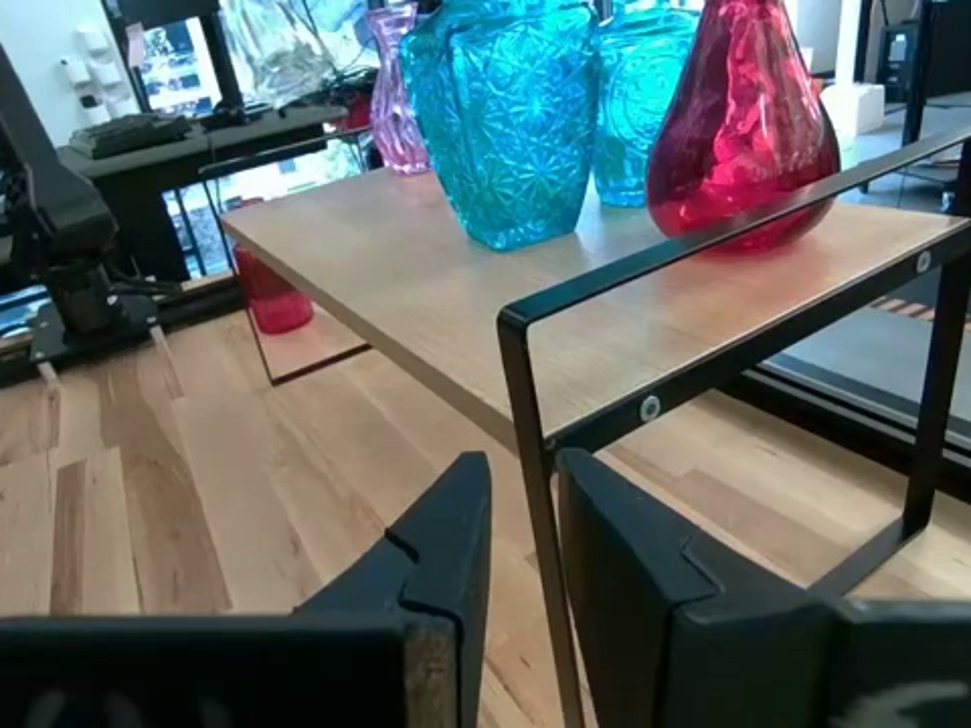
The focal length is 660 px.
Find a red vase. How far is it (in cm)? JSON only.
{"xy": [747, 144], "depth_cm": 22.7}
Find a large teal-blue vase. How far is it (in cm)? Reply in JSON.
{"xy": [500, 61], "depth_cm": 25.6}
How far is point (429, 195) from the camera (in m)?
0.422
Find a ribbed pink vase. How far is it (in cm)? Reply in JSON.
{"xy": [401, 142], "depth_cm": 47.6}
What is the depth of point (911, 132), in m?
3.379
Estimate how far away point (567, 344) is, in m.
0.206
